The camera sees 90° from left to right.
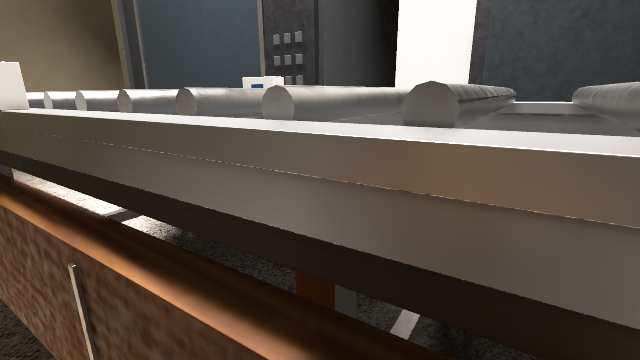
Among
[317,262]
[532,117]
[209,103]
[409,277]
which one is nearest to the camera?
[409,277]

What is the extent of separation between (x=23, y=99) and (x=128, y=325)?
871 mm

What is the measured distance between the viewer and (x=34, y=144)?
0.922 metres

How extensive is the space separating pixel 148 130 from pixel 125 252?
0.271 metres

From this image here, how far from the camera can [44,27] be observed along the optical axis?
439.5 centimetres

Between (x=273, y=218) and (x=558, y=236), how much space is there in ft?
1.050

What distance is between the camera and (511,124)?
1.293 m

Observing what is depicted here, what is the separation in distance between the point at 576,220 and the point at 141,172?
2.173 feet

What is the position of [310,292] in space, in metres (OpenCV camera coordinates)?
(-0.016, 0.189, 0.540)

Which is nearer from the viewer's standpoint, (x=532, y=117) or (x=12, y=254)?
(x=12, y=254)

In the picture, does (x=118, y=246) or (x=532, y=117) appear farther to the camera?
(x=532, y=117)

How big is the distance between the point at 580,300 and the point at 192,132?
48.0 centimetres

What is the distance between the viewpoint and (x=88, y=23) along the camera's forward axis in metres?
4.807

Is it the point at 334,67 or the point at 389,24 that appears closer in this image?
the point at 334,67

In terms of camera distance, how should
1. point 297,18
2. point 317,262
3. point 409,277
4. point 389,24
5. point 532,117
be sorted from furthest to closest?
point 389,24, point 297,18, point 532,117, point 317,262, point 409,277

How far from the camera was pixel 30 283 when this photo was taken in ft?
3.091

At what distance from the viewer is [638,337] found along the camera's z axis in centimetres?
27.7

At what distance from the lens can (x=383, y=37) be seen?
8.782 feet

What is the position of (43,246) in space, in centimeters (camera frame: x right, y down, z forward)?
(-67.4, 16.2, 78.4)

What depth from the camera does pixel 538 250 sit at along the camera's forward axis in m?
0.278

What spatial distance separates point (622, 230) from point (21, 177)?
5516 mm

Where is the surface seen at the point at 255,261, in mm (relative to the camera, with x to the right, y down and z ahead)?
(-395, 499, 1970)

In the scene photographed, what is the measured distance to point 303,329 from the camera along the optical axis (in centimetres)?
42.6
